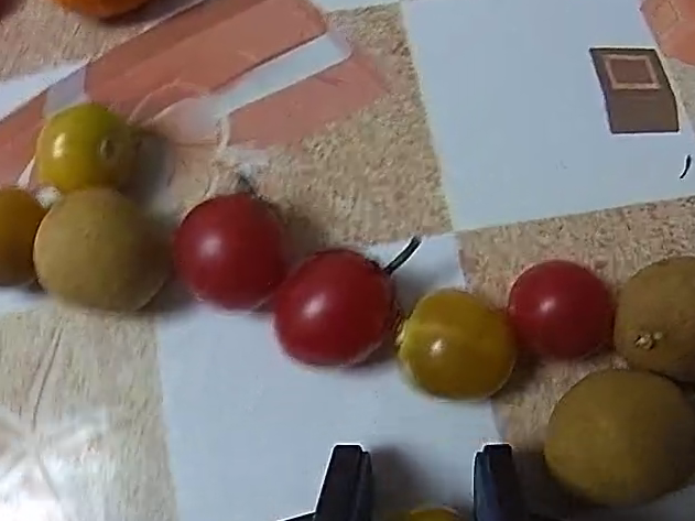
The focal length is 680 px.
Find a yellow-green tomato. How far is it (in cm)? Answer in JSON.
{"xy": [456, 340], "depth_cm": 12.1}
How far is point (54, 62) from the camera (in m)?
0.15
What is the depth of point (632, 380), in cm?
11.8
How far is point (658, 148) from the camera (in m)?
0.16
